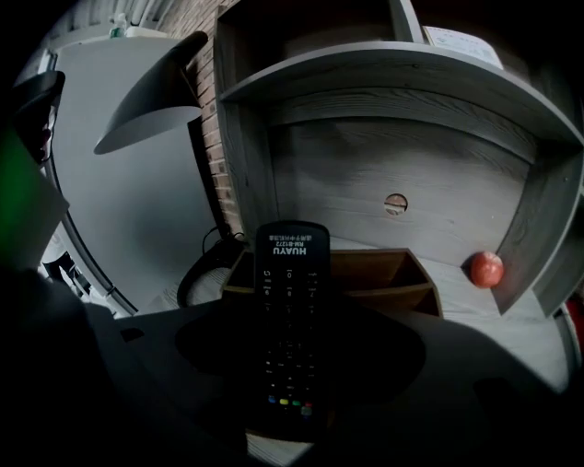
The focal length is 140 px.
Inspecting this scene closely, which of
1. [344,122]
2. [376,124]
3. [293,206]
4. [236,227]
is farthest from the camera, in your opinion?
[236,227]

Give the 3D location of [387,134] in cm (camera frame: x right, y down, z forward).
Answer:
(17.4, -18.1, 19.0)

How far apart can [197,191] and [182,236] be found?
0.20 meters

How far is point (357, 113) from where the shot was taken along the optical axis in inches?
7.54

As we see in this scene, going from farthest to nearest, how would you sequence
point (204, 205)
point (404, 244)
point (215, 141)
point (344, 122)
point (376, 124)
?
point (204, 205), point (215, 141), point (404, 244), point (344, 122), point (376, 124)

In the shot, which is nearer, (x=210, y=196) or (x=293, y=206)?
(x=293, y=206)

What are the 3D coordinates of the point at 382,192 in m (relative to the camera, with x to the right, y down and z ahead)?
(0.189, -0.086, 0.252)

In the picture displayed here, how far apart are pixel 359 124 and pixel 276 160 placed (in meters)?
0.22

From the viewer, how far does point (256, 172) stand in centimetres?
31.6

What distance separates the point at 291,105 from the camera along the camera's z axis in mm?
234

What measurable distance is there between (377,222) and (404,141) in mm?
181

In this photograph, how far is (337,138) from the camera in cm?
24.3

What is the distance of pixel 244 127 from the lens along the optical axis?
24.6 cm

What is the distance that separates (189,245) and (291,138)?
22.18 inches

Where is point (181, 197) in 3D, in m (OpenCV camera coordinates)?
(-0.427, -0.137, 0.448)

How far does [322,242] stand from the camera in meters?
0.08

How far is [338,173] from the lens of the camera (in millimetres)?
283

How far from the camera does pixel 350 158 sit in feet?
0.83

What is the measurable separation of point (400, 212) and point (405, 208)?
14 mm

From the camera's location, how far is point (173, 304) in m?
0.22

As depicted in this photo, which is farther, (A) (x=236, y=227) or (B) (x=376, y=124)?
(A) (x=236, y=227)

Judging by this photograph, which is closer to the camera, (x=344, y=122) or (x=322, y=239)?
(x=322, y=239)

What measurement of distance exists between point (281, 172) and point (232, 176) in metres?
0.14
